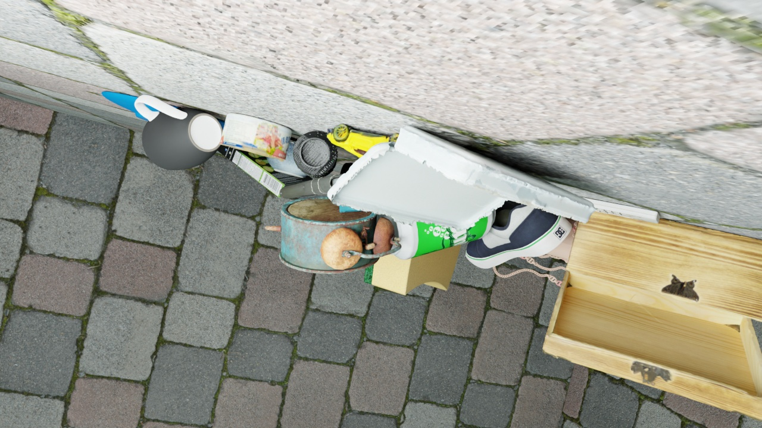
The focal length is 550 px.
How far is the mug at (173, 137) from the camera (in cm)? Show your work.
Edges: (142, 132), (222, 132)
Real span ~ 10.8 cm
Span in the image = 222 - 142 = 80 px
Distance from the camera = focal length * real span / span in the image = 550 * 10.8 / 80 = 74.2 cm
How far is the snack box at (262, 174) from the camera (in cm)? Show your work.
Edges: (218, 148), (304, 182)
Real span ~ 15.6 cm
Span in the image = sqrt((304 - 218)**2 + (182 - 148)**2) = 92 px
Distance from the camera = focal length * real span / span in the image = 550 * 15.6 / 92 = 93.3 cm
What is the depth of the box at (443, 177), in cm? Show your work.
Edges: (355, 160), (587, 220)
Real span ~ 22.3 cm
Span in the image = sqrt((587 - 355)**2 + (220 - 160)**2) = 240 px
Distance from the camera = focal length * real span / span in the image = 550 * 22.3 / 240 = 51.1 cm
